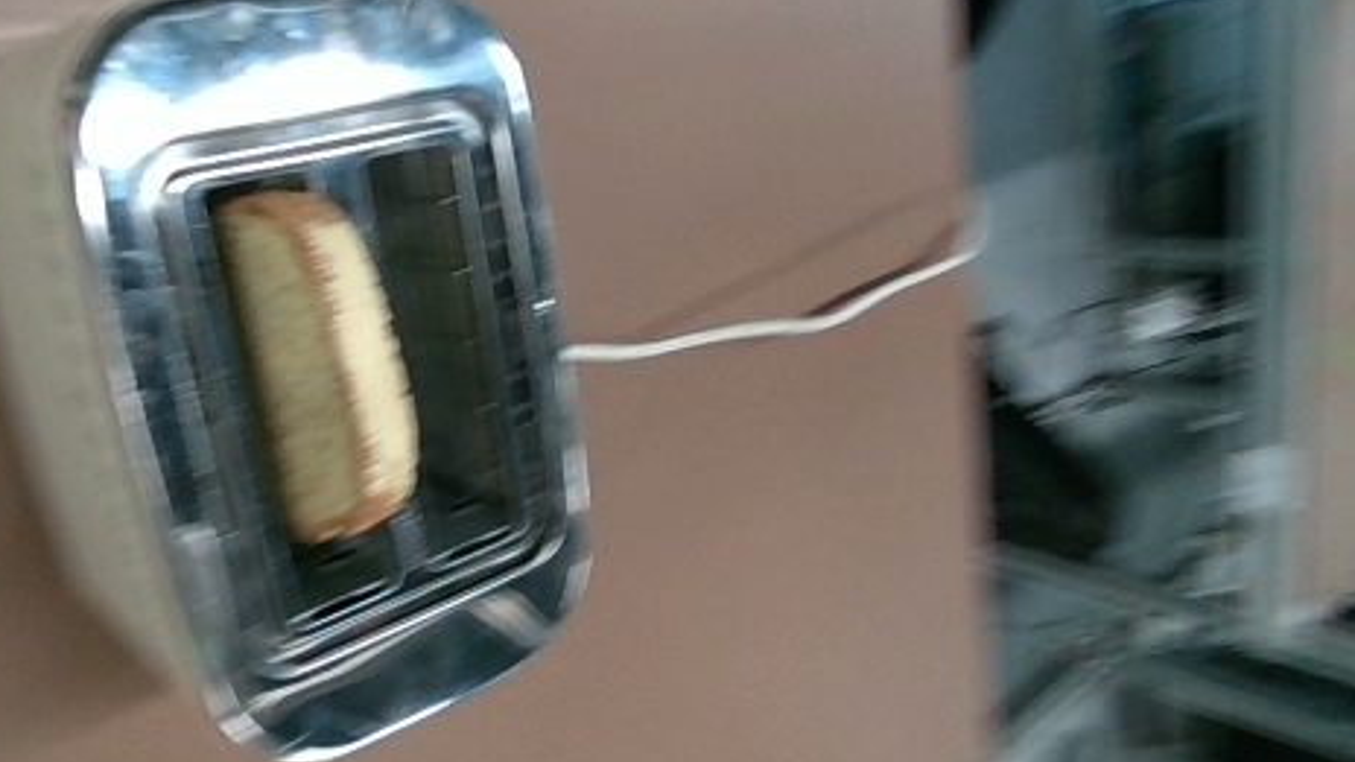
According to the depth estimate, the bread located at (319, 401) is 12.6 inches from the camera.
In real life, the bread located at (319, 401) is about 4.0 inches long.
